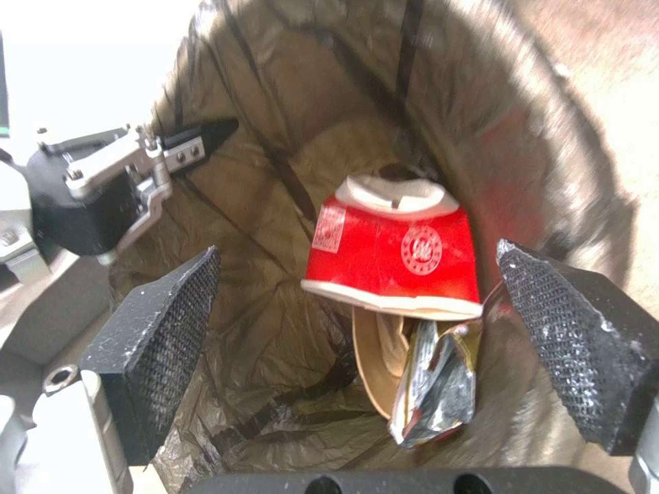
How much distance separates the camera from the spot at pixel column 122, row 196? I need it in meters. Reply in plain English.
Measured from the camera, the spot at pixel column 122, row 196 is 0.234 m away.
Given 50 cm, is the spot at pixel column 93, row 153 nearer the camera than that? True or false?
true
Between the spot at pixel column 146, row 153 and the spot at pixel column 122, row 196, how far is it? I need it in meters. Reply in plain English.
Measured point to point, the spot at pixel column 122, row 196 and the spot at pixel column 146, row 153 are 0.028 m apart.
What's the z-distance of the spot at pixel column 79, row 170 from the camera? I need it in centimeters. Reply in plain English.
The z-distance from the camera to the spot at pixel column 79, row 170 is 20.9 cm.
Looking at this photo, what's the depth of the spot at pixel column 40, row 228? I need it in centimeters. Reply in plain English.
In this image, the depth of the spot at pixel column 40, row 228 is roughly 21.6 cm.
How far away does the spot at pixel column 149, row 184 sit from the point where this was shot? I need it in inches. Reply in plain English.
The spot at pixel column 149, row 184 is at a depth of 9.8 in.
